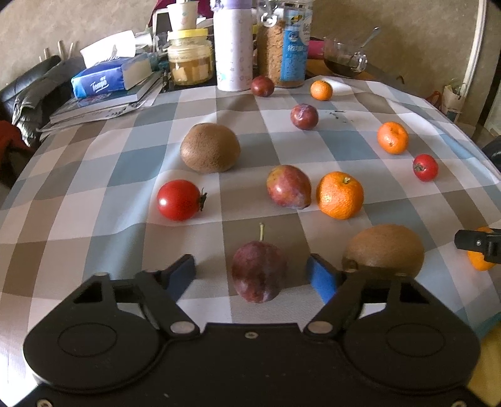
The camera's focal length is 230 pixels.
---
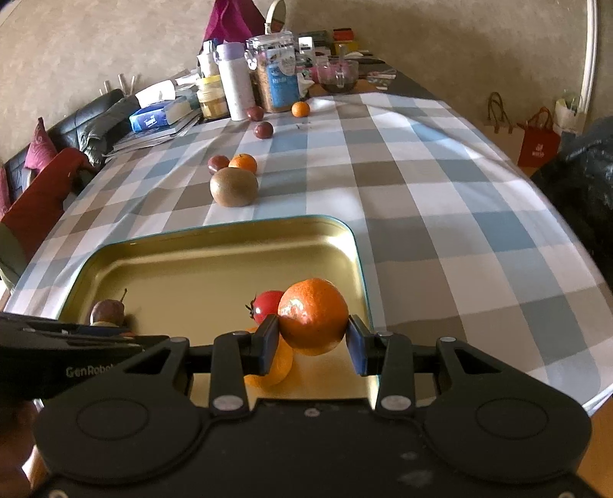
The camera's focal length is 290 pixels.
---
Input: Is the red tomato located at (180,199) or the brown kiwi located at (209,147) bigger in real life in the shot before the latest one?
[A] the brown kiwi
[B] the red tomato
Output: A
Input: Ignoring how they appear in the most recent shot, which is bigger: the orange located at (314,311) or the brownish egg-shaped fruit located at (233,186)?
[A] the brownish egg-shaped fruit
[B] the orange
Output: A
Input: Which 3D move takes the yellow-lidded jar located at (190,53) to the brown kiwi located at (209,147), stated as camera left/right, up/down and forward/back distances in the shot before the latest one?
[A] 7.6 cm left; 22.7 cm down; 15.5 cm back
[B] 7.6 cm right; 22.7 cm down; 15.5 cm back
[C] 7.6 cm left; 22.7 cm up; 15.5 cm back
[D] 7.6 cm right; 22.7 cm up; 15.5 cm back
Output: B
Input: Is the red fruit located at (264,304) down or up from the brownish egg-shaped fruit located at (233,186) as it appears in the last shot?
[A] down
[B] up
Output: A
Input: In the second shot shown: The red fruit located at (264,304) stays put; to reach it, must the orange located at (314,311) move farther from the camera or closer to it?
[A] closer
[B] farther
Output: B
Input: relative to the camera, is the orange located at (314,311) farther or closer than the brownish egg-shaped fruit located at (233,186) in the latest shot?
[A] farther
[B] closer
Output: B
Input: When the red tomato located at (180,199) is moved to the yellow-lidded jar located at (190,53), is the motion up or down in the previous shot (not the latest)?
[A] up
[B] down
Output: A
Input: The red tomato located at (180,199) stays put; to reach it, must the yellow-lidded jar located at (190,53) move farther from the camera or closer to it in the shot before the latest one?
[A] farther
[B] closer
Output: B
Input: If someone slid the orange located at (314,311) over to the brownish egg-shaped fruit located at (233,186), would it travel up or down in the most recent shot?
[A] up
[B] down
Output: A
